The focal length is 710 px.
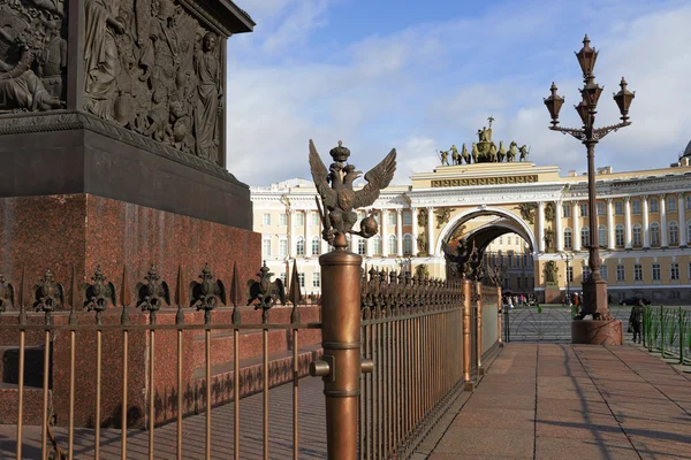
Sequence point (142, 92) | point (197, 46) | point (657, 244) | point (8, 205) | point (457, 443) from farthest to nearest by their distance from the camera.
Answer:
point (657, 244) > point (197, 46) > point (142, 92) > point (8, 205) > point (457, 443)

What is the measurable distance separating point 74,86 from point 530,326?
73.4ft

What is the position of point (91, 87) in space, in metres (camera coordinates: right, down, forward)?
(-2.21, -1.24, 6.18)

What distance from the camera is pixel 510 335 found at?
20.9m

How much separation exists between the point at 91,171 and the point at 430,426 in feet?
10.9

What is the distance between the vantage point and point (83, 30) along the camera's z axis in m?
6.07

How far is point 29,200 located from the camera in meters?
5.45

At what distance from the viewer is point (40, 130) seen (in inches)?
231

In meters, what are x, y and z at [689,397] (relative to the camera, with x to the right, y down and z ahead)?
(3.29, 1.60, 6.78)

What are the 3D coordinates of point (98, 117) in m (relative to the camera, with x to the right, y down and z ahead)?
(-2.13, -0.97, 6.11)

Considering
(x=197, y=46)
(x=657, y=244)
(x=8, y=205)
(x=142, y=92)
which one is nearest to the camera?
(x=8, y=205)

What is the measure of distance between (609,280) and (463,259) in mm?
57338

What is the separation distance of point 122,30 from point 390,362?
448cm

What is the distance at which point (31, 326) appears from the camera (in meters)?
2.98

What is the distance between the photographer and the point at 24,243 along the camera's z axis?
539cm

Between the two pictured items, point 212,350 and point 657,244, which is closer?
point 212,350

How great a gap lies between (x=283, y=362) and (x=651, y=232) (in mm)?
60611

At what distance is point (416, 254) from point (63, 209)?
196ft

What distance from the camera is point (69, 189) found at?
5.64 metres

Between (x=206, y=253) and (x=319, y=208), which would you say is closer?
(x=319, y=208)

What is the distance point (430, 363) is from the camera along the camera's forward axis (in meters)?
4.95

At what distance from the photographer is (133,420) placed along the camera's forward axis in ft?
13.9

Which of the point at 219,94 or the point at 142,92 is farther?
the point at 219,94
